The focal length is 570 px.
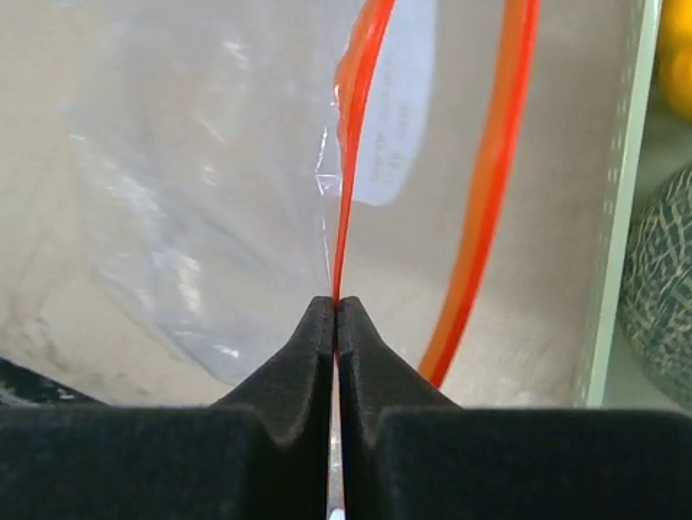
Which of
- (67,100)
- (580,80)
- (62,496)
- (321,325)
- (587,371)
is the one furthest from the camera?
(67,100)

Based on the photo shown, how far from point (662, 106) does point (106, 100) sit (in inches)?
12.38

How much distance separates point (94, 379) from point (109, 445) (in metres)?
0.386

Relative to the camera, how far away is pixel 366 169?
1.034 ft

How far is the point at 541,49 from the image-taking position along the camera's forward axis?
0.942ft

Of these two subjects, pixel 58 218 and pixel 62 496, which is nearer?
pixel 62 496

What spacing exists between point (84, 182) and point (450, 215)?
232 mm

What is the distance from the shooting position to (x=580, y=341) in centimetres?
30.2

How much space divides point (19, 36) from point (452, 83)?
0.917ft

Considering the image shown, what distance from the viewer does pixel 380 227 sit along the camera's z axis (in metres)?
0.319

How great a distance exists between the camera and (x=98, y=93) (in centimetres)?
35.0

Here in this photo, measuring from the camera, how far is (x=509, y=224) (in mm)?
303

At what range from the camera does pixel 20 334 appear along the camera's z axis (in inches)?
15.36

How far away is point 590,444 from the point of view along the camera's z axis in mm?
34

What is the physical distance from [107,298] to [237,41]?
0.184 m

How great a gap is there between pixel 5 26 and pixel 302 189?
229 millimetres

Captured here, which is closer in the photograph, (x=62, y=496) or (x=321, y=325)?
(x=62, y=496)

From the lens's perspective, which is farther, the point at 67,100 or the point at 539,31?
the point at 67,100

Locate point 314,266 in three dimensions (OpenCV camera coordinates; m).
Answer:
(-0.019, 0.004, 0.332)

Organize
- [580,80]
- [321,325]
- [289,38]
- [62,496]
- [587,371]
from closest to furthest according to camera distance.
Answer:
[62,496] < [321,325] < [587,371] < [580,80] < [289,38]

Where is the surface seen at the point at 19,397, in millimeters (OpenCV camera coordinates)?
(-233, 98, 400)

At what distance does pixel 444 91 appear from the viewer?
302 millimetres

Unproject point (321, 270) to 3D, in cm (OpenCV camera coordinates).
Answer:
(-1.4, 0.6, 33.1)
